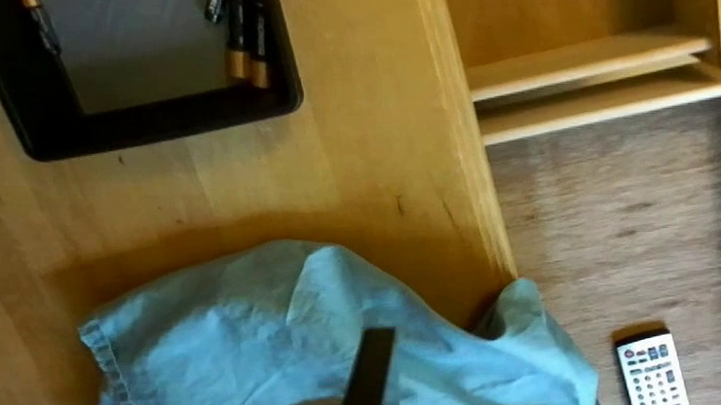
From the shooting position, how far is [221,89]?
46.6 cm

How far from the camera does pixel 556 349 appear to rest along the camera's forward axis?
1.401 feet

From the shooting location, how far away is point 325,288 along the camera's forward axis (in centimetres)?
46.3

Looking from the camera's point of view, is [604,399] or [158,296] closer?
[158,296]

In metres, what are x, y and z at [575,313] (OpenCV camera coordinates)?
(0.193, 0.100, 0.620)

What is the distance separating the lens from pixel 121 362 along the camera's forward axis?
0.500 m

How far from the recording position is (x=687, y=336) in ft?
2.007

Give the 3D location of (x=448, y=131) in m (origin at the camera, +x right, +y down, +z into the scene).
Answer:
(0.057, -0.045, 0.462)

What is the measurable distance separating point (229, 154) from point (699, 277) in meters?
0.406

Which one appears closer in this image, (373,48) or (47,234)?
(373,48)

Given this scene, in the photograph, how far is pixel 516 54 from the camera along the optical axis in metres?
0.590

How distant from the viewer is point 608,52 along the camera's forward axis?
510 millimetres

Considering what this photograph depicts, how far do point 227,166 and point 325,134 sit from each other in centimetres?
7.0

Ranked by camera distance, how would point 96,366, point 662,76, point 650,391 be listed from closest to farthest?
point 662,76, point 96,366, point 650,391

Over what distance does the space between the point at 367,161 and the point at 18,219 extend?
0.246 m

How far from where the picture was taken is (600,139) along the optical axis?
568mm

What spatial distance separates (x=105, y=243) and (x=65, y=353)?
0.331 feet

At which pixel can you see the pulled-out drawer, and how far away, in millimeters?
[640,197], 578 millimeters
